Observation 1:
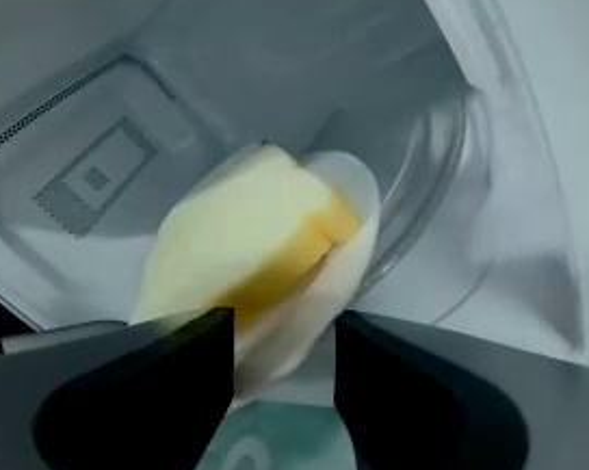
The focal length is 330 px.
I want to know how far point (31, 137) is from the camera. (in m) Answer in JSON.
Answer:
{"answer_m": 0.214}
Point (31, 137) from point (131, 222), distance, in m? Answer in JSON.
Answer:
{"answer_m": 0.114}
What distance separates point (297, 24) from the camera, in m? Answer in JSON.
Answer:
{"answer_m": 0.234}
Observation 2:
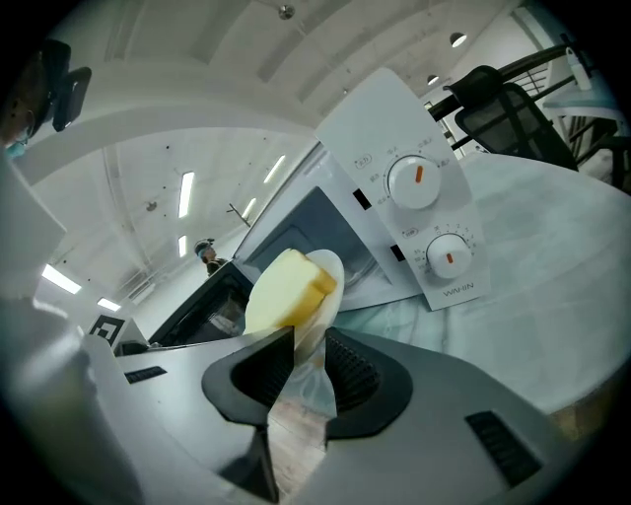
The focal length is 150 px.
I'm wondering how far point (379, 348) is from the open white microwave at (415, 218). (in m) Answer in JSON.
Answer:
{"answer_m": 0.100}
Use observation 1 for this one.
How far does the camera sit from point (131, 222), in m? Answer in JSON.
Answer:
{"answer_m": 0.290}
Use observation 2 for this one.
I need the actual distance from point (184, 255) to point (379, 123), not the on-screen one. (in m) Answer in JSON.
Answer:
{"answer_m": 5.762}
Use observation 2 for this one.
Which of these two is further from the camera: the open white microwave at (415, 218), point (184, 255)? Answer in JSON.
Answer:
{"answer": "point (184, 255)"}
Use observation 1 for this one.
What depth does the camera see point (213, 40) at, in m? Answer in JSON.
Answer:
{"answer_m": 0.266}
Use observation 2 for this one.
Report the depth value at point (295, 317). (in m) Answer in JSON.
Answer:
{"answer_m": 0.116}
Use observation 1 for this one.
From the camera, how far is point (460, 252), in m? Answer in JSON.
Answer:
{"answer_m": 0.107}
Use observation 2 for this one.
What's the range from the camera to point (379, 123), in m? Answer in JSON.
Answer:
{"answer_m": 0.080}
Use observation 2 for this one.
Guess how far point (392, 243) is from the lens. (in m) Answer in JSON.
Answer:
{"answer_m": 0.158}
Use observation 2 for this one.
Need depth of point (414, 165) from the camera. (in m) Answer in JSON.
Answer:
{"answer_m": 0.079}
